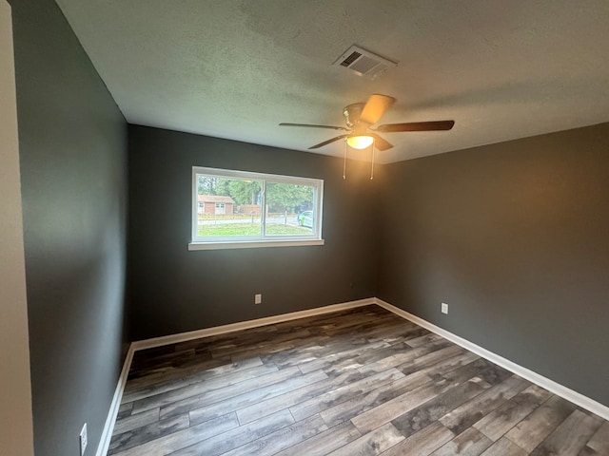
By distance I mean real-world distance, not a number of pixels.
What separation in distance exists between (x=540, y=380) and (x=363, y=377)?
1.59 meters

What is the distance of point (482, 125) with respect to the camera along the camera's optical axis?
7.03 feet

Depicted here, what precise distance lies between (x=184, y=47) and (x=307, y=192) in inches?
94.4

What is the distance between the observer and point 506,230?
99.2 inches

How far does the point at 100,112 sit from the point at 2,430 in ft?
5.29

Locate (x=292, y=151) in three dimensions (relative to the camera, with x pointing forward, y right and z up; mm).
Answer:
(3254, -154, 989)

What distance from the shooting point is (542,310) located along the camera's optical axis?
228 cm

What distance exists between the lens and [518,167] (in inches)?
95.4

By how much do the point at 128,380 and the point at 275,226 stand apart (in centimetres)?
208

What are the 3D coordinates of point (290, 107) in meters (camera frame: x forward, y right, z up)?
(1.93, -0.11, 0.92)

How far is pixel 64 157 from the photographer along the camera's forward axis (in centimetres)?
106

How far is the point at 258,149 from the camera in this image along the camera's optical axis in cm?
303

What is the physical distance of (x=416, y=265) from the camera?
3445mm

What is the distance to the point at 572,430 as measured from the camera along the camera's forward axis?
5.88ft

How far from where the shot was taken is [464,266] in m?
2.88

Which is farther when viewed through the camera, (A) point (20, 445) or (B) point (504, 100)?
(B) point (504, 100)

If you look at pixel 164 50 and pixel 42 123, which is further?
pixel 164 50

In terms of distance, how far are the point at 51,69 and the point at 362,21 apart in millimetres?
1222

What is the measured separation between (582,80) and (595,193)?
43.2 inches

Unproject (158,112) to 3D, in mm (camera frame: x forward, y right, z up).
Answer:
(2121, -1230, 974)

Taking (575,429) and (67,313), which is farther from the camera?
(575,429)

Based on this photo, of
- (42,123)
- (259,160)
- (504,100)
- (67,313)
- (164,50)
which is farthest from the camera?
(259,160)

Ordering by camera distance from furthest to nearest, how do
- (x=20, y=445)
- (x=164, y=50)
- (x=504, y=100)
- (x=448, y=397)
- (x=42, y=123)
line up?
(x=448, y=397), (x=504, y=100), (x=164, y=50), (x=42, y=123), (x=20, y=445)
